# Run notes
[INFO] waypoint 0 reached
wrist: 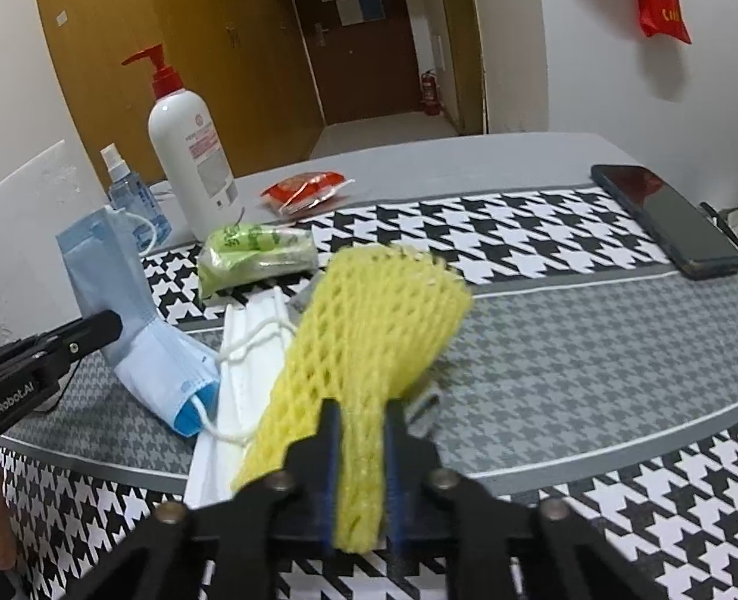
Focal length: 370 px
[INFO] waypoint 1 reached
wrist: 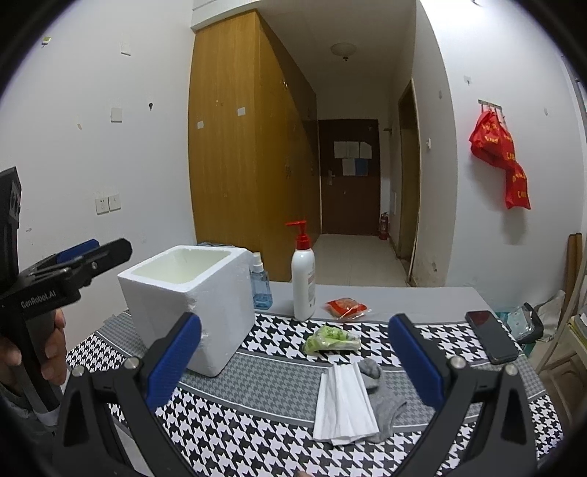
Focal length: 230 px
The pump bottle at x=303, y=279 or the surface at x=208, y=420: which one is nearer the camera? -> the surface at x=208, y=420
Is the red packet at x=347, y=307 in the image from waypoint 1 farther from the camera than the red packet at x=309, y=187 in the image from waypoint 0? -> yes
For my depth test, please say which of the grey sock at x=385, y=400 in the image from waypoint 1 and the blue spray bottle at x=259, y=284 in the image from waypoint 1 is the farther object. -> the blue spray bottle
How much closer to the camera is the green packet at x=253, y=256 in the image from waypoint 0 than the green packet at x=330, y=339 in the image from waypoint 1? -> 11.1 centimetres
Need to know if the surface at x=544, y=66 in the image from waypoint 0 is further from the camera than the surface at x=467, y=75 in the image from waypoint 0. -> no
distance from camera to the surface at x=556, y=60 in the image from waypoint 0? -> 88.5 centimetres
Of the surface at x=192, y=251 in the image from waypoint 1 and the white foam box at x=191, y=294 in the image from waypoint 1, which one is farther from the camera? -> the surface at x=192, y=251 in the image from waypoint 1
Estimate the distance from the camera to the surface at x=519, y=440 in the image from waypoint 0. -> 13.8 centimetres
